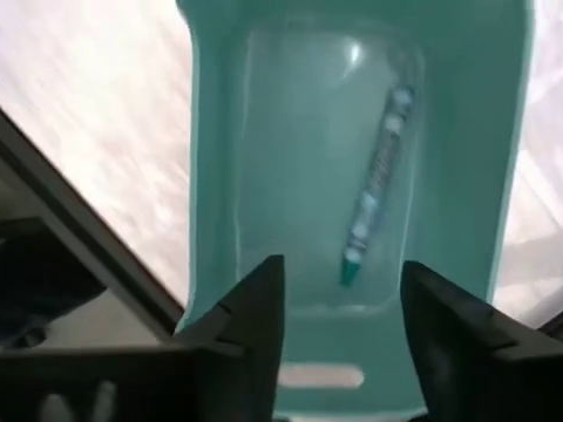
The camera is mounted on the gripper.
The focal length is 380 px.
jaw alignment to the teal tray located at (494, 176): 5.1 centimetres right, 2.3 centimetres up
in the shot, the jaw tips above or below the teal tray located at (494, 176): below
